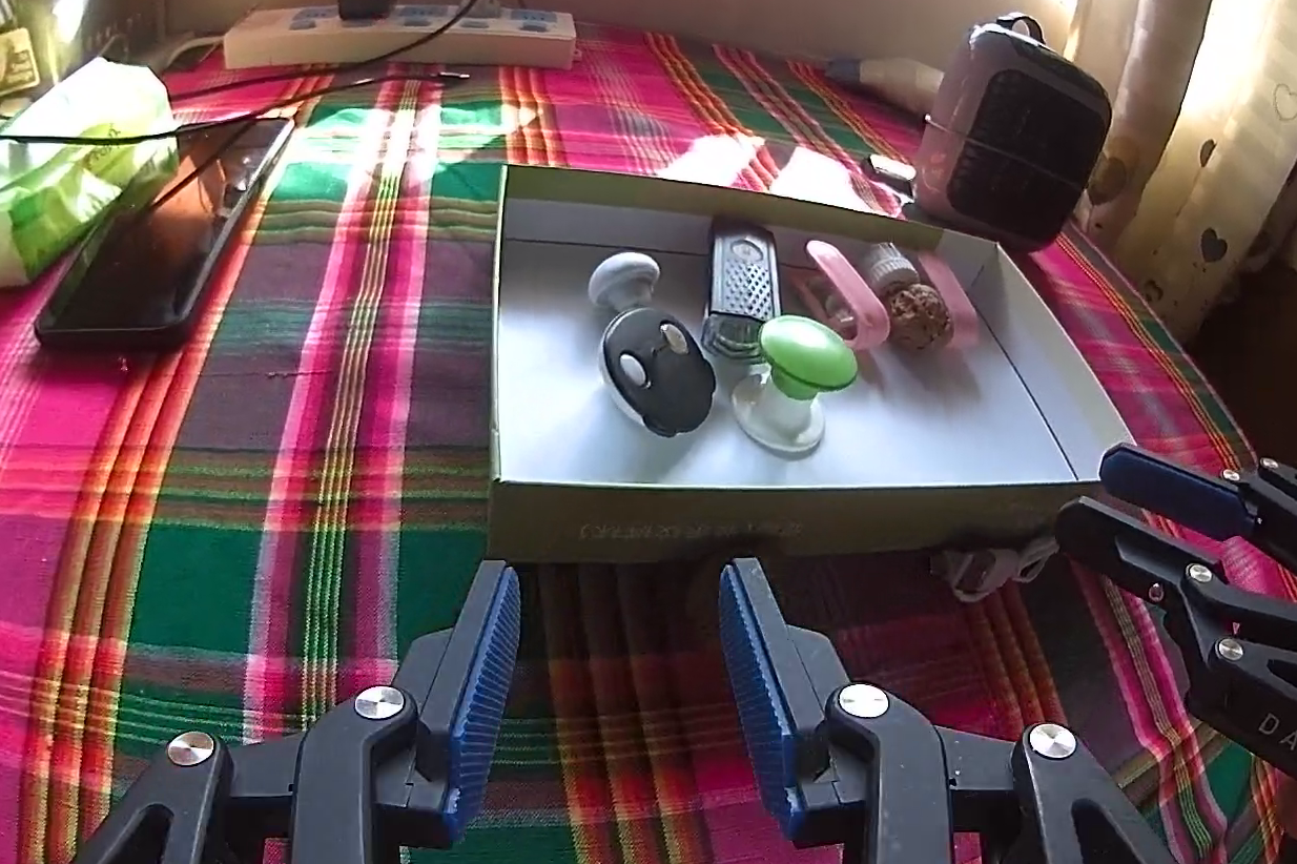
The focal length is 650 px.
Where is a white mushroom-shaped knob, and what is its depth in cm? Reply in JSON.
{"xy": [626, 279], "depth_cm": 21.4}
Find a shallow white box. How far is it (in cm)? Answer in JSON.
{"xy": [953, 445], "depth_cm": 22.4}
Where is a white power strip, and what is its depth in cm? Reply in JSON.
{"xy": [311, 33], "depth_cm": 34.8}
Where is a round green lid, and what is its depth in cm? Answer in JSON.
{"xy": [807, 360], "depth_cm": 18.7}
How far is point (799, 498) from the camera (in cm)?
15.0
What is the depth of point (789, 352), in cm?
18.8
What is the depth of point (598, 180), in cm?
23.5
